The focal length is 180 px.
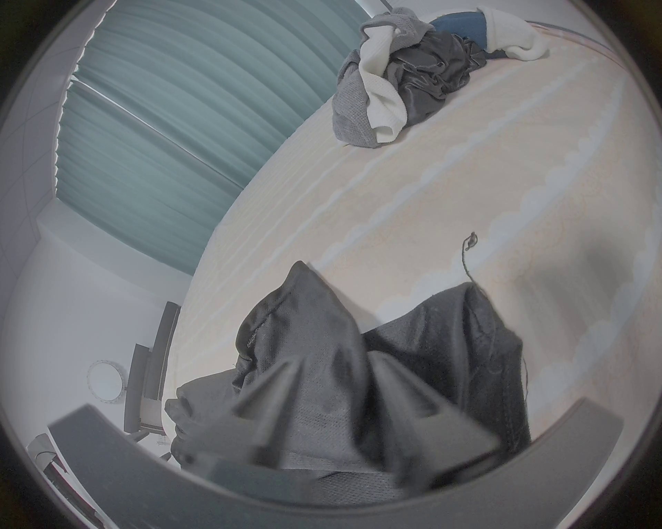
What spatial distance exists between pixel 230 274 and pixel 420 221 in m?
0.392

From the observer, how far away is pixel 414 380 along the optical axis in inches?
2.77

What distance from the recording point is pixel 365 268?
13.3 cm

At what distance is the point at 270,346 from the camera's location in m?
0.159

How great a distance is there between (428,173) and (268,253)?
0.233m

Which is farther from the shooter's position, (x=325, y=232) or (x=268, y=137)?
(x=268, y=137)

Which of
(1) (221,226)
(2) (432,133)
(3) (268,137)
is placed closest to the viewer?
(2) (432,133)

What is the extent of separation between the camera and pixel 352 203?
0.591ft

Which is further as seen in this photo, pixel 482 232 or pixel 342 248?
pixel 342 248

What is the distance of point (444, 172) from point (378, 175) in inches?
2.78

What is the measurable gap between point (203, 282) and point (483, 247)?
2.630 feet

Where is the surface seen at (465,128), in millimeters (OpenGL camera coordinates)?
(127, 128, -117)

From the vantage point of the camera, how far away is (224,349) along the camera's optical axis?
0.789 ft

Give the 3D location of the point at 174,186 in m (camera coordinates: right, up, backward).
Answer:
(-1.463, 0.733, -1.260)

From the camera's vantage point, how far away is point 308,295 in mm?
167

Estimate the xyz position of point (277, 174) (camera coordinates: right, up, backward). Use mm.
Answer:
(-175, 294, -530)

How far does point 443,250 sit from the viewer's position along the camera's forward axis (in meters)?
0.098

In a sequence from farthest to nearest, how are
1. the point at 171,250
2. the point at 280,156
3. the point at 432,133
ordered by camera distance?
the point at 171,250 > the point at 280,156 > the point at 432,133

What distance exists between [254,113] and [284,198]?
1.298 metres

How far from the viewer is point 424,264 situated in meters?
0.103

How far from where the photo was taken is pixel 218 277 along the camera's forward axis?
1.477 ft

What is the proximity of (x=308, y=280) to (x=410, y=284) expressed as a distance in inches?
3.81
